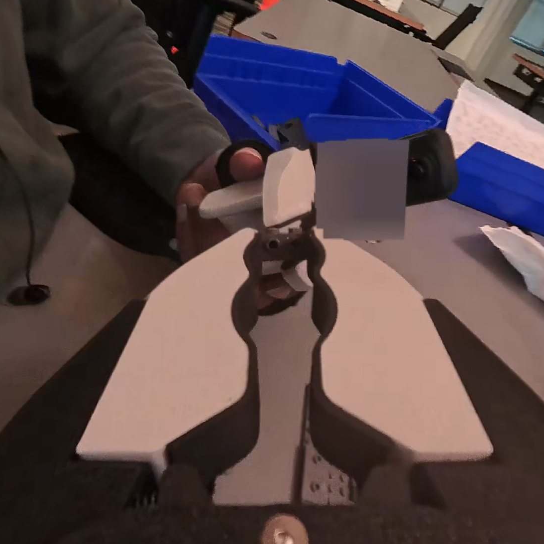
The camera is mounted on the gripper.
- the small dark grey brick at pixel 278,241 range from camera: 144 mm
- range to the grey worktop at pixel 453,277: 474 mm
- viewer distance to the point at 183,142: 322 mm
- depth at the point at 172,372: 78 mm
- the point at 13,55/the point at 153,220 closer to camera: The point at 13,55
